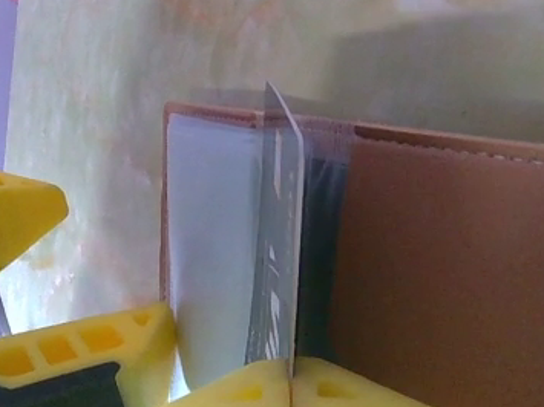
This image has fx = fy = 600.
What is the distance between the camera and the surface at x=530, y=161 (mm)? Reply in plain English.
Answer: Measured from the camera, the surface at x=530, y=161 is 85 mm away.
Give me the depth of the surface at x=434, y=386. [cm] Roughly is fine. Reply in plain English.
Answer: The camera is separated from the surface at x=434, y=386 by 10 cm.
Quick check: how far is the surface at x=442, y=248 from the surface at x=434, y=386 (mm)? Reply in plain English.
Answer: Taking depth into account, the surface at x=442, y=248 and the surface at x=434, y=386 are 23 mm apart.
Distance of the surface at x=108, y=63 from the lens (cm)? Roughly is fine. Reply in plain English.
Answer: Seen from the camera, the surface at x=108, y=63 lies at a depth of 28 cm.
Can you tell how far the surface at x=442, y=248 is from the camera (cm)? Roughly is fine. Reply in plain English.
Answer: The surface at x=442, y=248 sits 10 cm from the camera.
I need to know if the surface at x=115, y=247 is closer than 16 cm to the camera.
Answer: No.
